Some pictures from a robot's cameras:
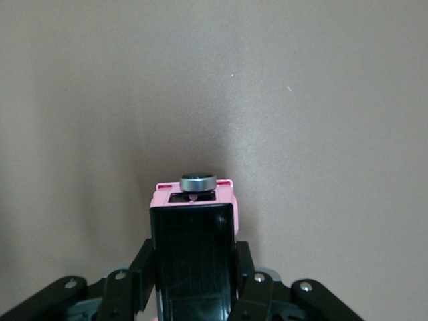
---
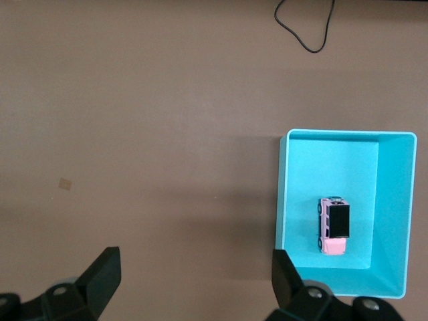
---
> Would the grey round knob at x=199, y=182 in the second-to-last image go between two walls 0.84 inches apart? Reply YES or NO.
YES
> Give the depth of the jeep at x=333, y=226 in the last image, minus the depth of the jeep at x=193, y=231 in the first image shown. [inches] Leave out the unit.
15.9
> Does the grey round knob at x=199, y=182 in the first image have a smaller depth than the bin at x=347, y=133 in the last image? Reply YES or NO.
YES
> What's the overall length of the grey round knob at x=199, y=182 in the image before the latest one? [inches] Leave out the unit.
0.8
